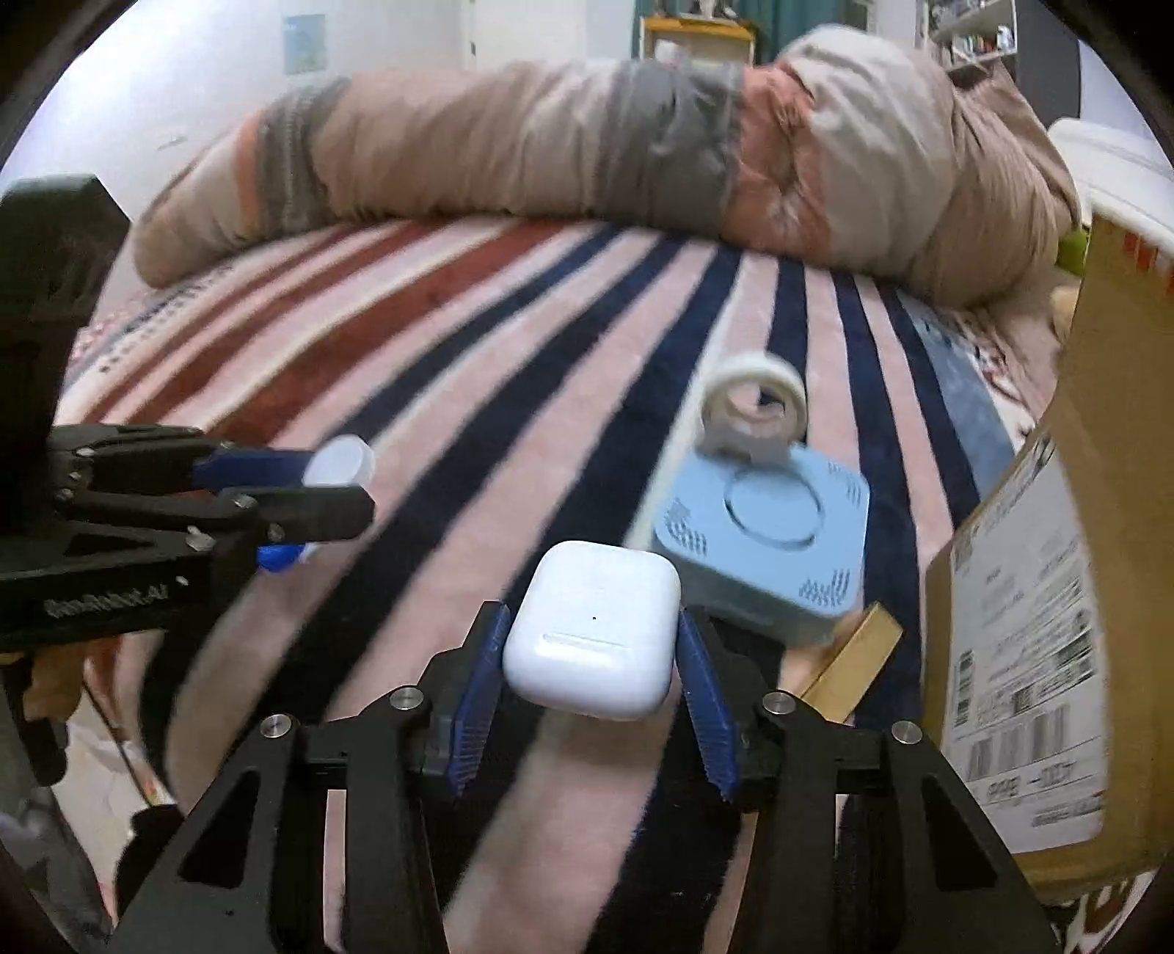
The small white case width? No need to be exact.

about 40 millimetres

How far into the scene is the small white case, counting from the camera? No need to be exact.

about 104 millimetres

